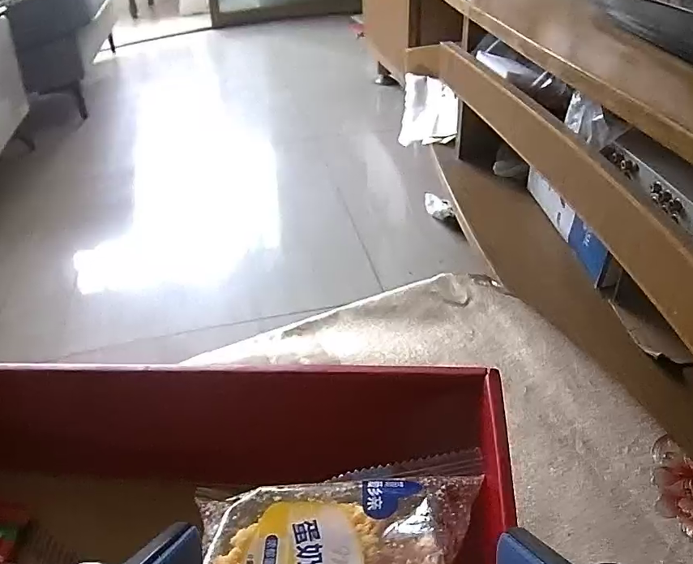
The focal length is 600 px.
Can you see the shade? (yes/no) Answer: No.
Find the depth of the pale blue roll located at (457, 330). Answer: Not in this picture.
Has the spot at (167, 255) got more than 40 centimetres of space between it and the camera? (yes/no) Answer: Yes.
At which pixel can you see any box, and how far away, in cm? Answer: (160, 406), 23.5 centimetres
